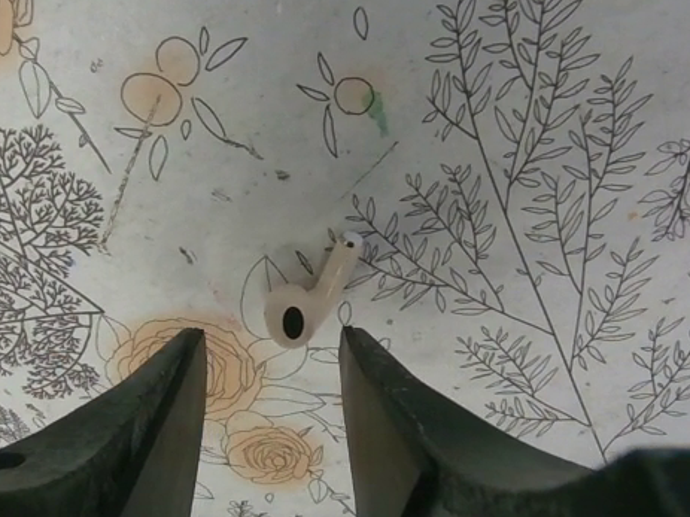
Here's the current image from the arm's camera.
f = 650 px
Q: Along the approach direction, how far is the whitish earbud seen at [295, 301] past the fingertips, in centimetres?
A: 1.5 cm in the pointing direction.
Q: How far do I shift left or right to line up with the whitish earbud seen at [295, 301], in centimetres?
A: Close to 0.6 cm right.
